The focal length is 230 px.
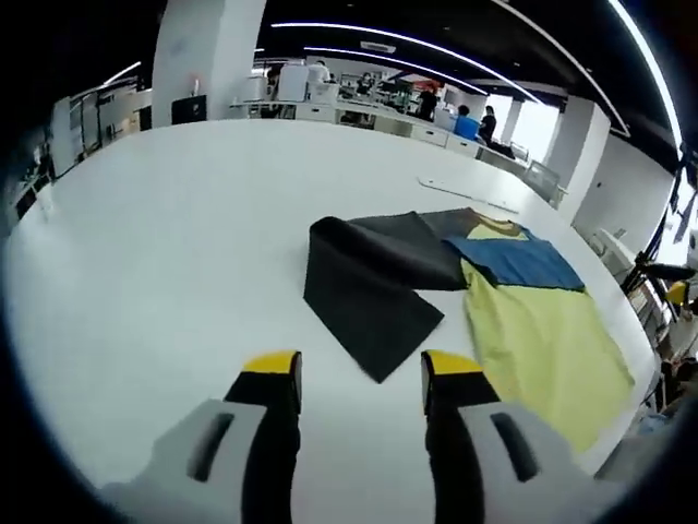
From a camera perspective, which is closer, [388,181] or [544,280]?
[544,280]

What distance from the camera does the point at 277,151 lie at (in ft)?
1.60

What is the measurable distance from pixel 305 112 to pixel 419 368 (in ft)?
7.37

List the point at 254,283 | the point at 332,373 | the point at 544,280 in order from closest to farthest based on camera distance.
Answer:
the point at 332,373 < the point at 254,283 < the point at 544,280

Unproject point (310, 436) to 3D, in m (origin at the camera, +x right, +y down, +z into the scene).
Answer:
(-0.030, 0.108, 0.107)

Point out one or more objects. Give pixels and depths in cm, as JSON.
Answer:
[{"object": "dark grey sleeve", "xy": [371, 289], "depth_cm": 20.2}]

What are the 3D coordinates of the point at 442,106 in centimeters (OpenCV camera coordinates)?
(191.0, -350.1, 422.2)

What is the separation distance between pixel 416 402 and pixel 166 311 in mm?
213

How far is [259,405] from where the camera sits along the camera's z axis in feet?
0.21

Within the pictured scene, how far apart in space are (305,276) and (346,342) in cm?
7.5

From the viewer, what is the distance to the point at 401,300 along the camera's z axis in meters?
0.20

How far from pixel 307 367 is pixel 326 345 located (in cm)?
2.3

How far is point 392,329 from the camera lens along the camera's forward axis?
0.18 m

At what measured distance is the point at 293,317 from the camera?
0.17 m

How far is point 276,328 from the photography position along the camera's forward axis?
0.16m

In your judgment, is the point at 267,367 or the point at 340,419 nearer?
the point at 267,367

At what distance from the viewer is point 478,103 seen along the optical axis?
501.4 centimetres

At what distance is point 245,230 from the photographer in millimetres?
242
